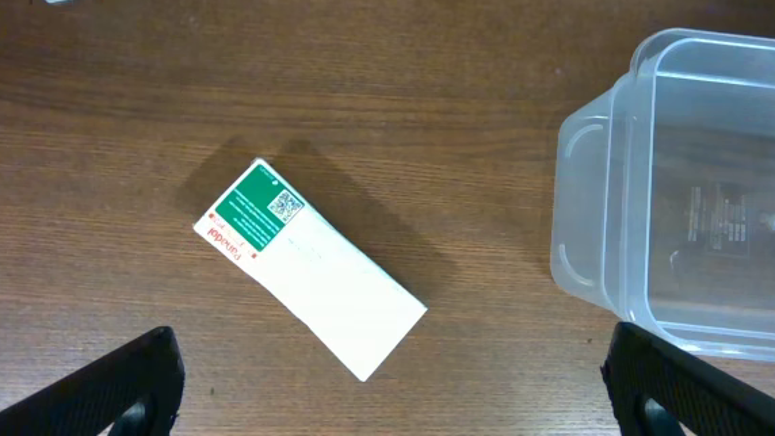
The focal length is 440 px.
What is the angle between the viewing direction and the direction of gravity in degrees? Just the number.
4
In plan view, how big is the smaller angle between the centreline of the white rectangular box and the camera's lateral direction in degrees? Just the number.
42
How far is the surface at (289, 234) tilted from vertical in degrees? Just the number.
89
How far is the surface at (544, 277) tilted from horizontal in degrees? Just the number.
0
